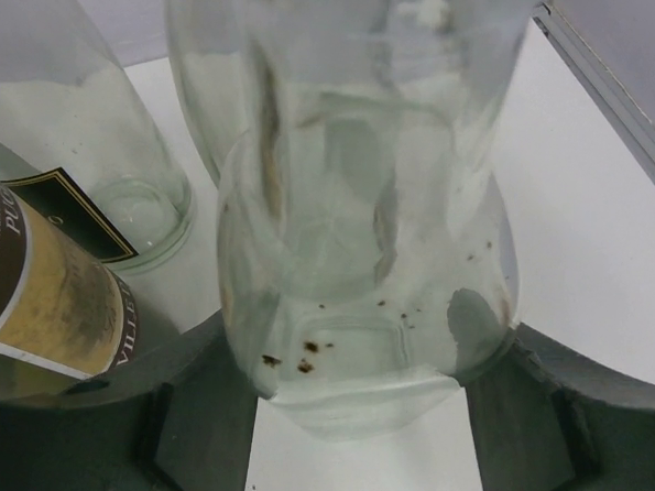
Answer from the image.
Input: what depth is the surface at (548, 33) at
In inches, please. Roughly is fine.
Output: Around 15 in.
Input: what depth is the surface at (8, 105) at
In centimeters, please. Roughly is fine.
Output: The camera is 17 cm from the surface at (8, 105).
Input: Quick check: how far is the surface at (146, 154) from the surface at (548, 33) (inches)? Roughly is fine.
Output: roughly 13 in
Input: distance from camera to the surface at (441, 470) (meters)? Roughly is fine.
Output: About 0.23 m from the camera.
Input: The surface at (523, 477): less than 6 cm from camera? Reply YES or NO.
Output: NO
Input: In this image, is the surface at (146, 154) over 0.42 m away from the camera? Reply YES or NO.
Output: NO
